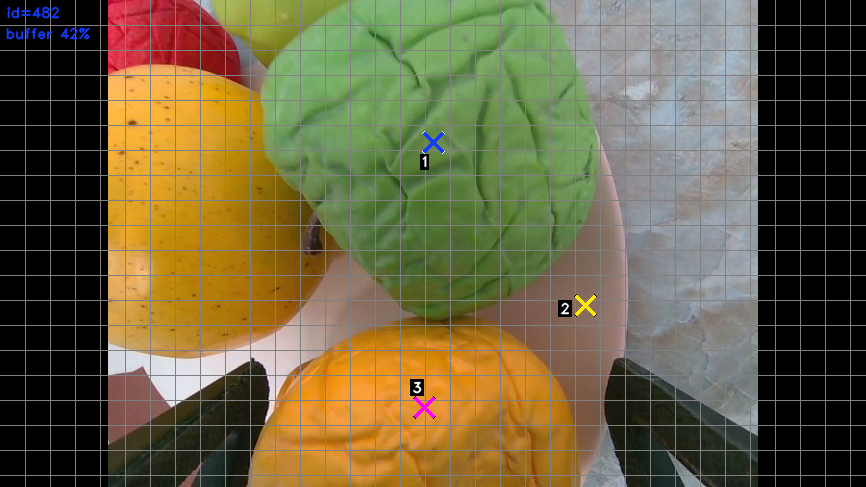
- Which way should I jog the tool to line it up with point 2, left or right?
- right
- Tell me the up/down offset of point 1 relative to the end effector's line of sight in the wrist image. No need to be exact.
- up 6 cm
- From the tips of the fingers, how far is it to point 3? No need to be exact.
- approx. 3 cm
